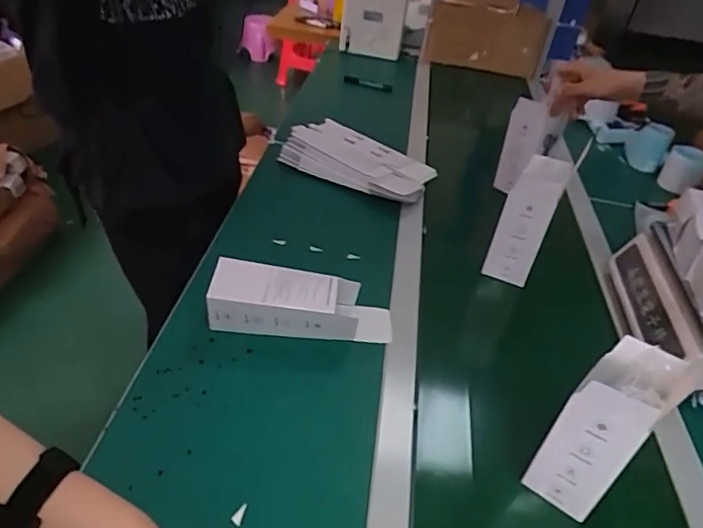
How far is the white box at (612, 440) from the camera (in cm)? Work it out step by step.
Edge pixels: (700, 355), (560, 511)
Actual size parallel to the image plane ≈ 21.6 cm
Size in the image = √((700 − 560)² + (511 − 355)²) = 210 px
Focal length ≈ 540 px
Distance = focal length × actual size ÷ size in the image = 540 × 21.6 ÷ 210 = 55.5 cm
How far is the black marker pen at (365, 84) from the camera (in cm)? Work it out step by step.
Edge pixels: (343, 78), (392, 89)
Actual size parallel to the image plane ≈ 14.1 cm
Size in the image = √((392 − 343)² + (89 − 78)²) = 50 px
Distance = focal length × actual size ÷ size in the image = 540 × 14.1 ÷ 50 = 152.3 cm
